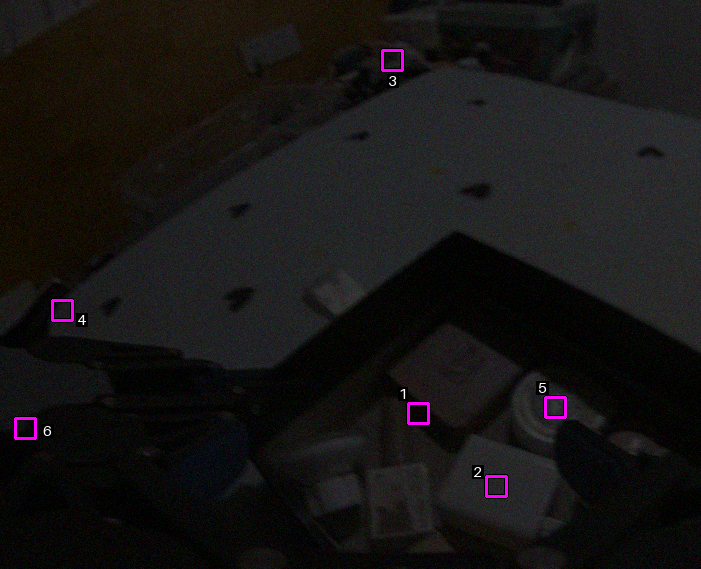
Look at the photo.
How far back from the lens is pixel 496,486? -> Roughly 19.7 centimetres
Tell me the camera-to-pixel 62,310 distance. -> Roughly 49.9 centimetres
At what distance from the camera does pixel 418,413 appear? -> Roughly 27.1 centimetres
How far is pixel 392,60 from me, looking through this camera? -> Roughly 116.2 centimetres
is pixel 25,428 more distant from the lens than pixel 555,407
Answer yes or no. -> No
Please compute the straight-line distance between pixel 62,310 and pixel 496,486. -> Roughly 51.8 centimetres
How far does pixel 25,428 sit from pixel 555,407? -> Roughly 24.6 centimetres
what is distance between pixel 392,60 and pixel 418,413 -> Roughly 111.6 centimetres
